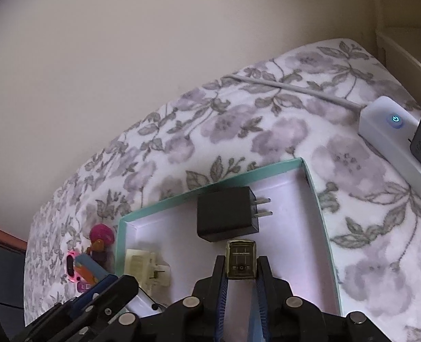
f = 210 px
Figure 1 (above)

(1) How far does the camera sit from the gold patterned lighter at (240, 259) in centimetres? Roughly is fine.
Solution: Approx. 11 cm
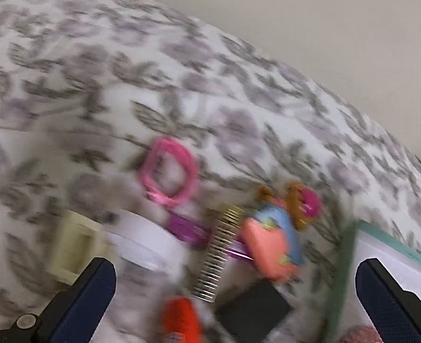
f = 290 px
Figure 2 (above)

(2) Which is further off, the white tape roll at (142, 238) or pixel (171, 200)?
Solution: Pixel (171, 200)
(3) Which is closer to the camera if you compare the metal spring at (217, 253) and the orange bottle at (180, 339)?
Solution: The orange bottle
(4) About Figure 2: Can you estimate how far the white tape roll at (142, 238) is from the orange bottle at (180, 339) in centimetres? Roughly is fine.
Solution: Approx. 7 cm
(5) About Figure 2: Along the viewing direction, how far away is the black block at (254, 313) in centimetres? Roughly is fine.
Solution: Approx. 20 cm
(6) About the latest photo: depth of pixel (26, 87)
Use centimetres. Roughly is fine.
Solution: Approx. 27 cm
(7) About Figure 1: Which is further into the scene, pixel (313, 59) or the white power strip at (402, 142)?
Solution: Pixel (313, 59)
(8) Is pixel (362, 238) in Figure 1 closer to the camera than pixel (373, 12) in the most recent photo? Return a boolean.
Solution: True
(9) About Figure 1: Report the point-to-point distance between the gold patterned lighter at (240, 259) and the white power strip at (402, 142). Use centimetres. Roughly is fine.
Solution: Approx. 17 cm
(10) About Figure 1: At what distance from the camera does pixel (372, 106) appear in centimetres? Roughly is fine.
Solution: Approx. 16 cm
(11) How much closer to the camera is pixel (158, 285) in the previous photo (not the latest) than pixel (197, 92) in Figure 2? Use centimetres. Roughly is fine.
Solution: 12 cm
